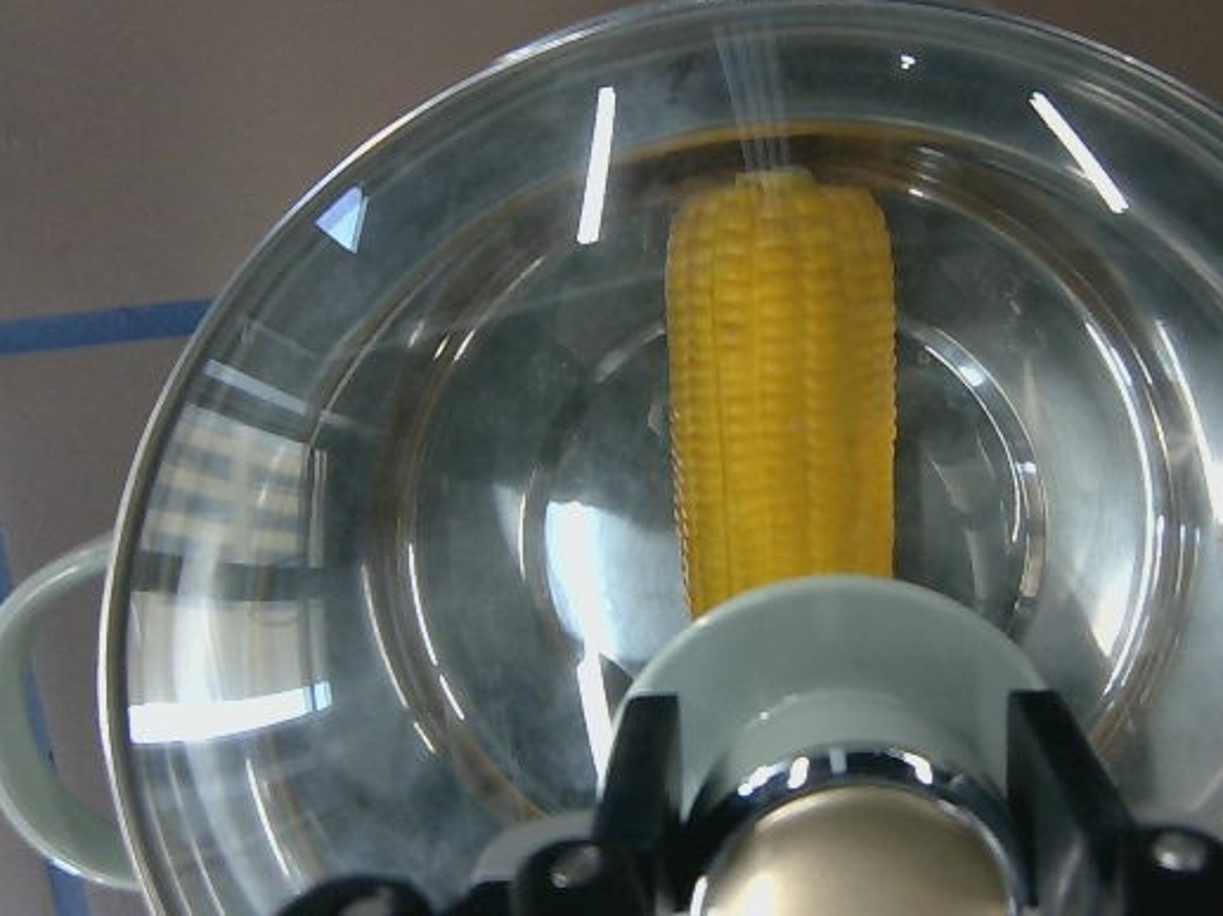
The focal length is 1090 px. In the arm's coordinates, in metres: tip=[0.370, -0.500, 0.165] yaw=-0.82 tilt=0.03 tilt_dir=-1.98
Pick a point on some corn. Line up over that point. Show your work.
Corn: at (779, 266)
Spot straight below the gripper: (843, 751)
Gap right in the image ≈ -0.006 m
Gap up in the image ≈ 0.068 m
Image right, in the arm's axes = (cos(yaw), sin(yaw)) = (cos(-0.82), sin(-0.82)) = (0.682, -0.731)
Image up, in the arm's axes = (-sin(yaw), cos(yaw)) = (0.731, 0.682)
Move = gap right * image right + gap up * image up = -0.006 * (0.682, -0.731) + 0.068 * (0.731, 0.682) = (0.046, 0.051) m
Target = tip + move = (0.370, -0.500) + (0.046, 0.051) = (0.416, -0.449) m
Length of the move = sqrt(0.046^2 + 0.051^2) = 0.069 m
Lined up to begin with (within 0.02 m)? 0.069 >= 0.02, so no
